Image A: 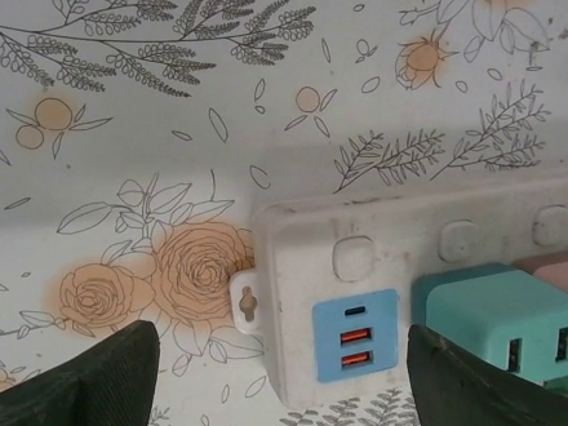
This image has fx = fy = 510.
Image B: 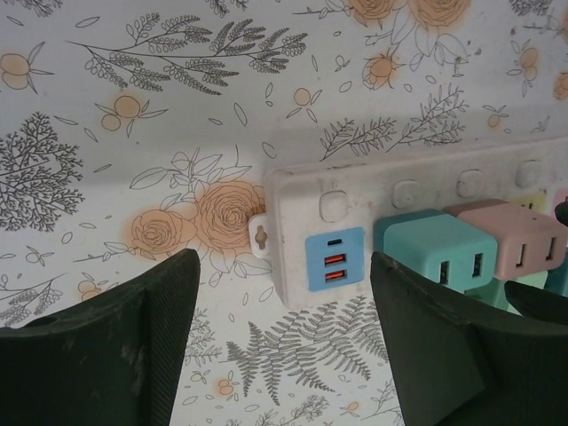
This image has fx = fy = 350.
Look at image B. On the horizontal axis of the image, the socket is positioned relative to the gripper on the right.
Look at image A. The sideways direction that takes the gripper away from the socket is left.
